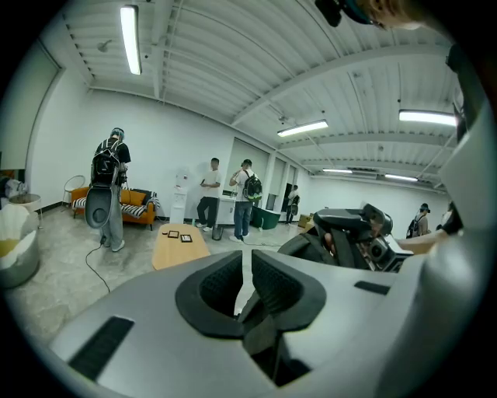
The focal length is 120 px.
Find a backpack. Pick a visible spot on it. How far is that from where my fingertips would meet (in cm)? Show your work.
Where the fingertips would meet: at (255, 249), depth ≈ 11.0 cm
Backpack: at (252, 188), depth ≈ 184.8 cm
Ahead = object depth - fingertip depth = 184.8 - 11.0 = 173.8 cm
Right of the fingertips ≈ 8.2 cm
Down from the fingertips ≈ -16.3 cm
Total distance = sqrt(ahead^2 + right^2 + down^2) = sqrt(173.8^2 + 8.2^2 + (-16.3)^2) = 174.8 cm
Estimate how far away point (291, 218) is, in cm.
448.9
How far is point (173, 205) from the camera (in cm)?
213.0
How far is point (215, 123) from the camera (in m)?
2.648
